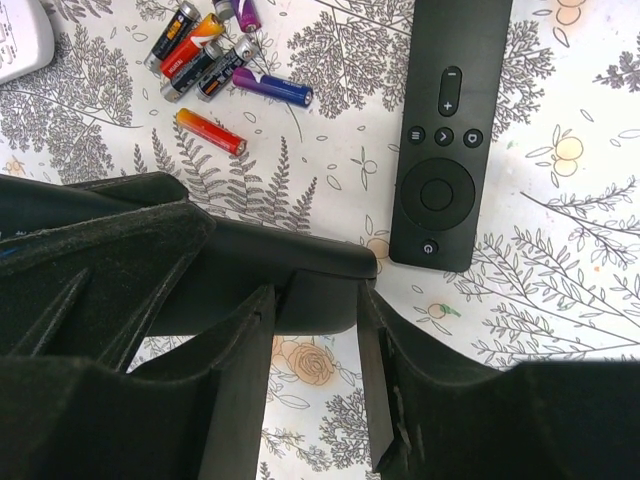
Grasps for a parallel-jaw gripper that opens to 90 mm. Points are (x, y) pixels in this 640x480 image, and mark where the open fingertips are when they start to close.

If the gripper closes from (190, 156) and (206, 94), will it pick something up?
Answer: No

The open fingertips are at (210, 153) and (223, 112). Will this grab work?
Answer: Yes

